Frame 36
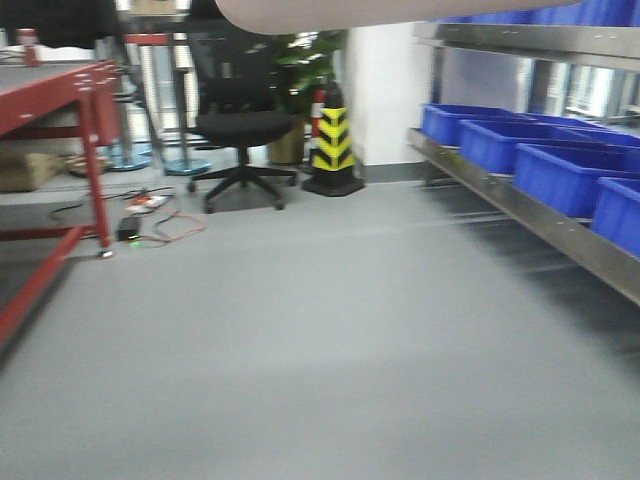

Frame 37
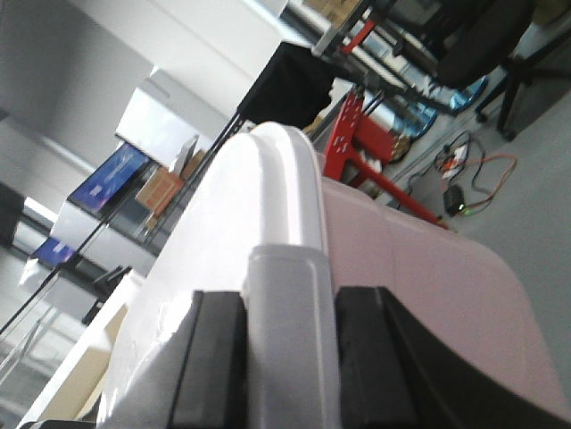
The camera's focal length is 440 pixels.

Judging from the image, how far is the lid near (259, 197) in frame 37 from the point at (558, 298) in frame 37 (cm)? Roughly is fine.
143

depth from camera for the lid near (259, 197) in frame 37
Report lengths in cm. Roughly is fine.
15

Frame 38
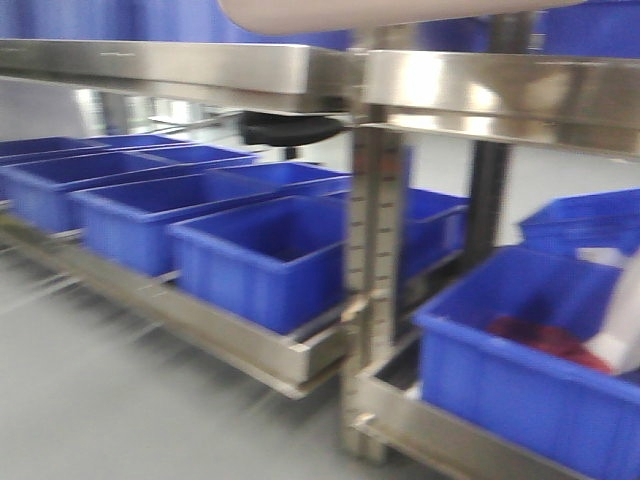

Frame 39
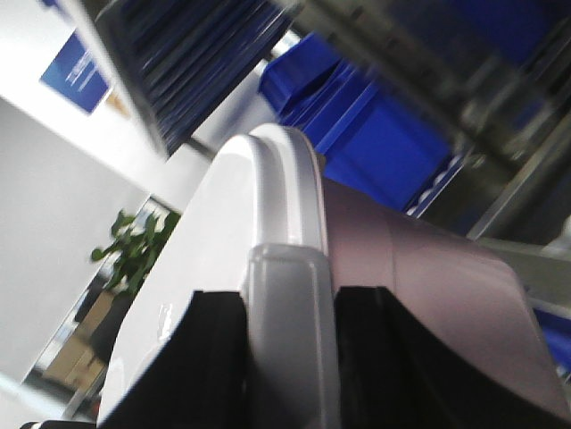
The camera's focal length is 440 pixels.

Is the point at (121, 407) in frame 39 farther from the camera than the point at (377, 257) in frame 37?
no

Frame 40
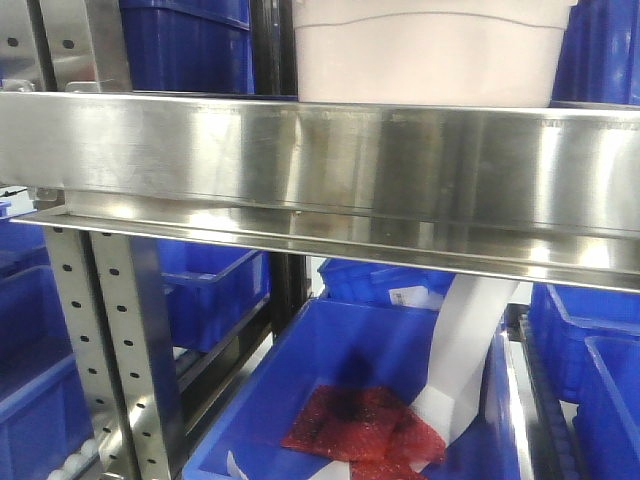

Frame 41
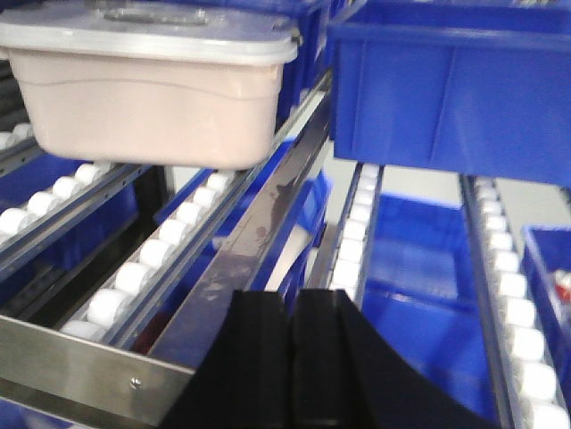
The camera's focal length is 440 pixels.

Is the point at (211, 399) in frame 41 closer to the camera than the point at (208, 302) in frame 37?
yes

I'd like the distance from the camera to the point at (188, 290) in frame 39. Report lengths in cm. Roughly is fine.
19

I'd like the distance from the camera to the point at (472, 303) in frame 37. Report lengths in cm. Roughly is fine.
21

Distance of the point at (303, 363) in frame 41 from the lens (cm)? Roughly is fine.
9

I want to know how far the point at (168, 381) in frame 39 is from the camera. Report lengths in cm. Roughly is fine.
7

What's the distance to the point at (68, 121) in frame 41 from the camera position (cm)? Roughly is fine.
48

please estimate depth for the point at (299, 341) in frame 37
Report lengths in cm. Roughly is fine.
9

